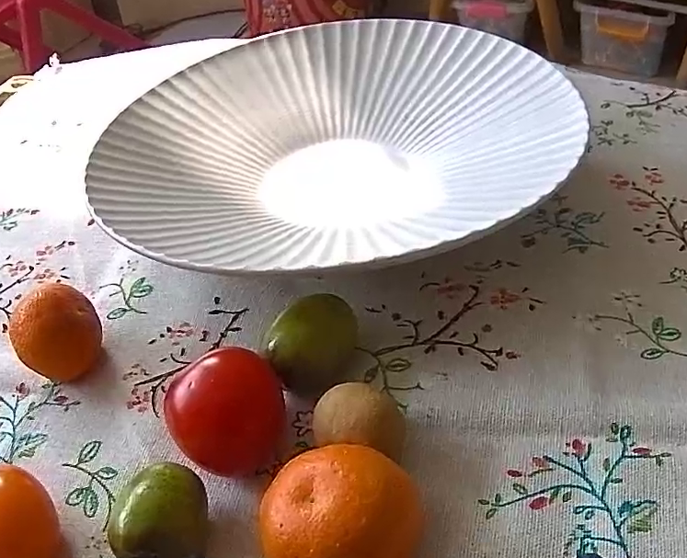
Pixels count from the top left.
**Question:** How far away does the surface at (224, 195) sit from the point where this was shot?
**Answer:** 29.3 centimetres

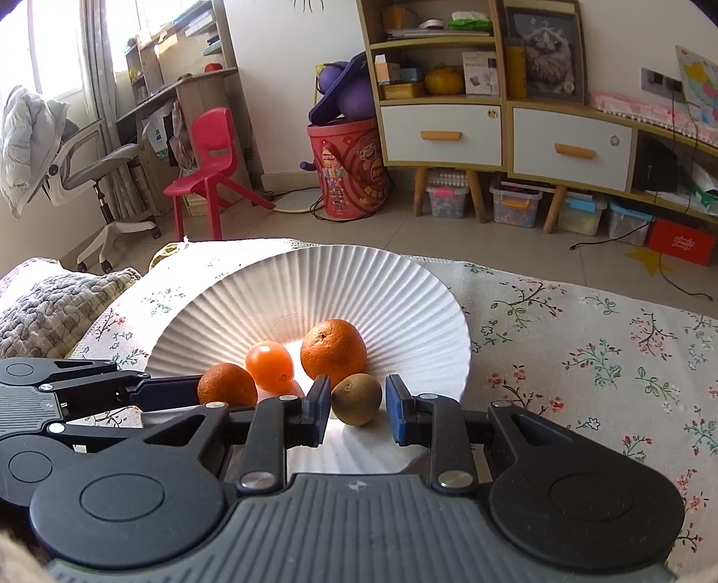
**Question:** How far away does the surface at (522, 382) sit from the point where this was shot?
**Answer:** 19.3 centimetres

